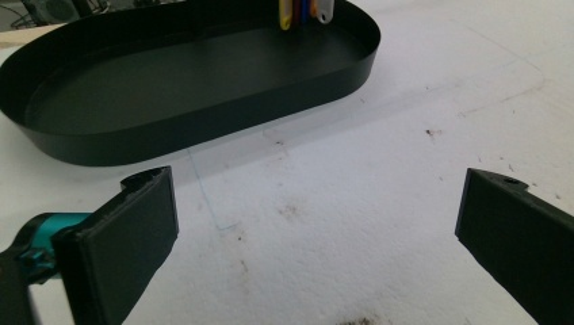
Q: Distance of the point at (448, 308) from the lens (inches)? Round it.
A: 6 inches
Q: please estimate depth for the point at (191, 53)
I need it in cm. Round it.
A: 28 centimetres
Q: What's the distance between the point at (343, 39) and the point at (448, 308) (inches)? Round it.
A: 10 inches
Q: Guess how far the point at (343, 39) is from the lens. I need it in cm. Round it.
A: 30 centimetres
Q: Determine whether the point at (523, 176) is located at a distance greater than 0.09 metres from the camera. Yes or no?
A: yes
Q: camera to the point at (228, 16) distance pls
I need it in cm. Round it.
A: 30 centimetres
